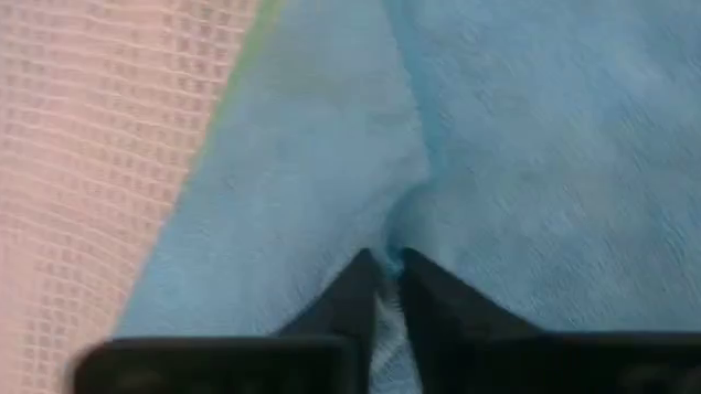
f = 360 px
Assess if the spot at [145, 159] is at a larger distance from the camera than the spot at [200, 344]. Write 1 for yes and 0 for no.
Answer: 1
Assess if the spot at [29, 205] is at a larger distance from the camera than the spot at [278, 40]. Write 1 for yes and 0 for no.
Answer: 1
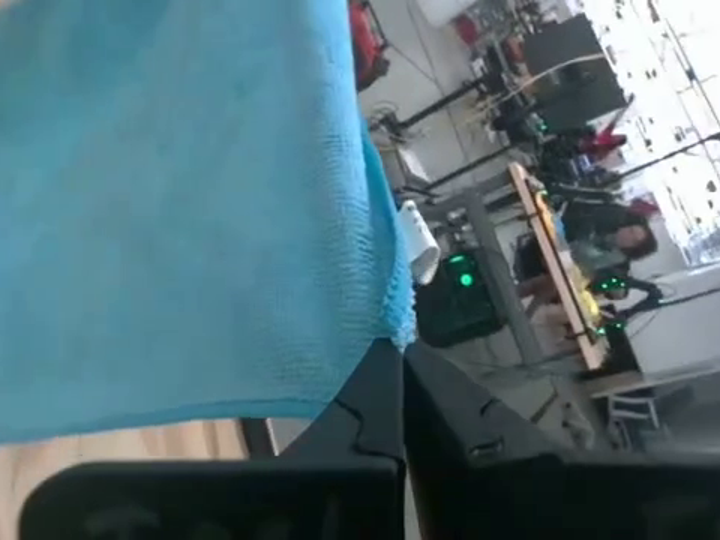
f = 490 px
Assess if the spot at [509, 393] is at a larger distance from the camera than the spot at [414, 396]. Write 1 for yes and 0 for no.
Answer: 1
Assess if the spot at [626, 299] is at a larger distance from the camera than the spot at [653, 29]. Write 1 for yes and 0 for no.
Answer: 0
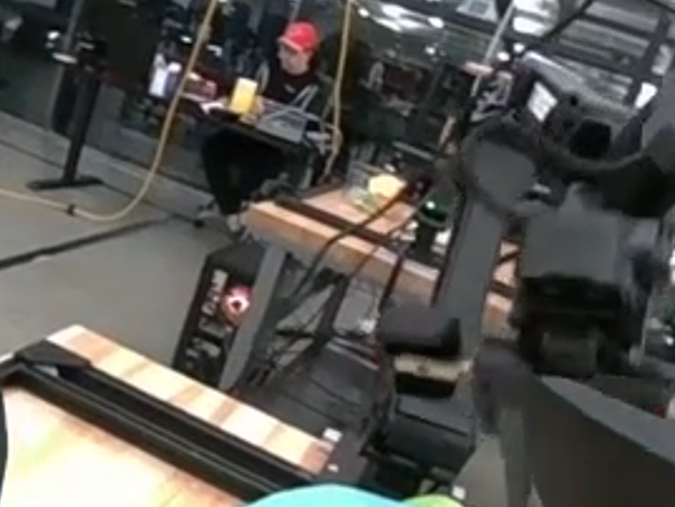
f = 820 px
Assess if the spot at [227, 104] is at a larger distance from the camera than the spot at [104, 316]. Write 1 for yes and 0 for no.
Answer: 1
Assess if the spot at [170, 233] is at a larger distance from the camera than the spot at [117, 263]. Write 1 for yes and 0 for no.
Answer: 1
